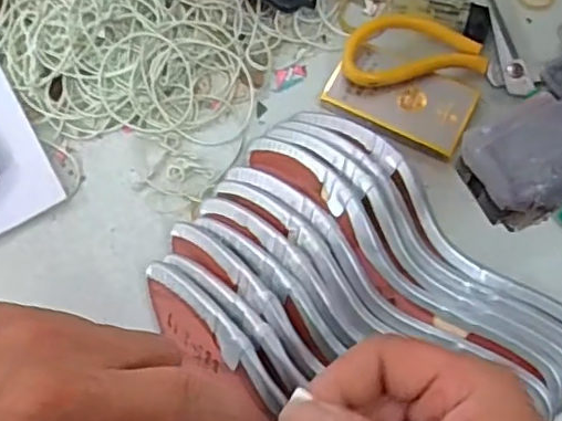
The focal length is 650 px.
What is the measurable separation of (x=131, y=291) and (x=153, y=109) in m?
0.127

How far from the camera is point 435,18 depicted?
1.541 feet

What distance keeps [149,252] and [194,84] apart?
0.403 feet

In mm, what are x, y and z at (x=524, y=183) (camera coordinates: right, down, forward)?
(96, -11, 248)

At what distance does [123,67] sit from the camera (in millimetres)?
468

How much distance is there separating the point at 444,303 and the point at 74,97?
0.291m

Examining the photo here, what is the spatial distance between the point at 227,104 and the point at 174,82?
39mm

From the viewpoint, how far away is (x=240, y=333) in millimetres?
352

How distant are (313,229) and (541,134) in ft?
0.506

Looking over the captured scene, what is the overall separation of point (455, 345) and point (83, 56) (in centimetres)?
31.9

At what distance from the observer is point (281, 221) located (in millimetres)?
383

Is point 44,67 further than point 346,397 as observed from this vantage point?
Yes

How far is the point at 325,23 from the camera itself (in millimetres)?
480

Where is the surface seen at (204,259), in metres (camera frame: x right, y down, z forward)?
(-0.045, 0.029, 0.389)

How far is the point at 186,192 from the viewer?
17.74 inches

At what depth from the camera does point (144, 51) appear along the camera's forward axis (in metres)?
0.466

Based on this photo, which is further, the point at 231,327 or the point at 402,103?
the point at 402,103

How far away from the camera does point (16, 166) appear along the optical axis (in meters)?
0.459

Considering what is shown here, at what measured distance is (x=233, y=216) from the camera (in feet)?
1.304

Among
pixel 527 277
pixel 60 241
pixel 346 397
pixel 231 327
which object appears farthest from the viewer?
pixel 60 241

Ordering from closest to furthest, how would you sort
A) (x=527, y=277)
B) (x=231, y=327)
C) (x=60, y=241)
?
(x=231, y=327) < (x=527, y=277) < (x=60, y=241)

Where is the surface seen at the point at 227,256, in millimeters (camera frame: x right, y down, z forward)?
(-31, 27, 380)

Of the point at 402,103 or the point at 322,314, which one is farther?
the point at 402,103
